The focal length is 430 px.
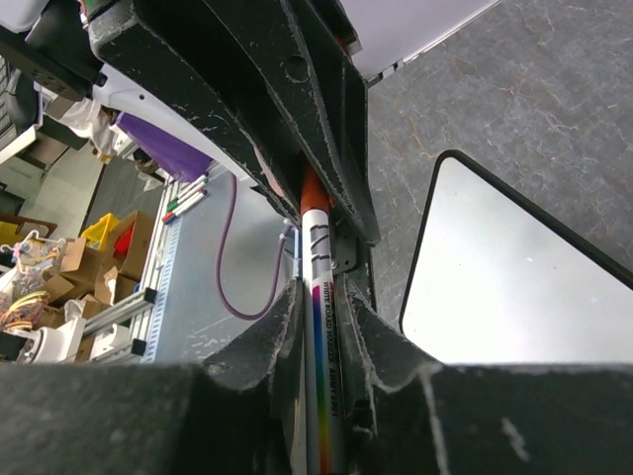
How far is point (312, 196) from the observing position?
17.2cm

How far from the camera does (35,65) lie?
0.396 metres

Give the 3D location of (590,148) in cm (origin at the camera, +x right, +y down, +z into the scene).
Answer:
(27.1, -8.7, 41.2)

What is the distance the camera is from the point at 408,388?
0.040 m

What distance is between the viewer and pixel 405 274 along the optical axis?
49.7 cm

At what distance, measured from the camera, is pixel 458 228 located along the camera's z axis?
31.9cm

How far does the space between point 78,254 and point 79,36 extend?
270.6 cm

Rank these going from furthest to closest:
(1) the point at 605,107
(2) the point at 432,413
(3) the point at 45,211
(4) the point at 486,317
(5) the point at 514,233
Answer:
(3) the point at 45,211 > (1) the point at 605,107 > (4) the point at 486,317 > (5) the point at 514,233 > (2) the point at 432,413

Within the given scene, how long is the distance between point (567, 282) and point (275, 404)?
0.224 metres

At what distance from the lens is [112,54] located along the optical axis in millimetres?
137

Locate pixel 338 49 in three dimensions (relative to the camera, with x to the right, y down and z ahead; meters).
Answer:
(0.009, -0.077, 0.176)

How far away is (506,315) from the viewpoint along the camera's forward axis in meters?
0.287

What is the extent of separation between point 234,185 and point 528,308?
67.0 centimetres

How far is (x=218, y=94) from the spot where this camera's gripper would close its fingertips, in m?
0.077

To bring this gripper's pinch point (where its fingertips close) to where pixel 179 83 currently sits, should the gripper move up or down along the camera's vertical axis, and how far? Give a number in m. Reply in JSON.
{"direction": "up", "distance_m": 0.070}

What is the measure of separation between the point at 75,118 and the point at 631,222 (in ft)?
5.853

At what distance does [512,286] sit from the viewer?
0.906 feet

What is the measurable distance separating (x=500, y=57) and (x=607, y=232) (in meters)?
0.284

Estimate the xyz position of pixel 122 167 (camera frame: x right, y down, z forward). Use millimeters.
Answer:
(-1920, -690, 4264)

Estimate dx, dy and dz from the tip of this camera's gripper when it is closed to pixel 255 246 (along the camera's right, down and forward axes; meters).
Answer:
(-0.103, -0.001, 0.569)

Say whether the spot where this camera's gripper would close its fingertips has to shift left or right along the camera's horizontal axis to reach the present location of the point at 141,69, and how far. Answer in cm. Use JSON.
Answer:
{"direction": "left", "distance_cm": 6.0}

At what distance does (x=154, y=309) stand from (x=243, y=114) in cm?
77.4

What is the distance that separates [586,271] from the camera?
0.732 feet

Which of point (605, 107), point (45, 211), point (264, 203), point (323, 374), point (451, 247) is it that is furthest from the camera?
point (45, 211)

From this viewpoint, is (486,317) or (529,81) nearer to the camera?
(486,317)

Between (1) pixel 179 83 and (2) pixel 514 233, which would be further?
(2) pixel 514 233

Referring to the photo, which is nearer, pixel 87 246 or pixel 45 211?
pixel 87 246
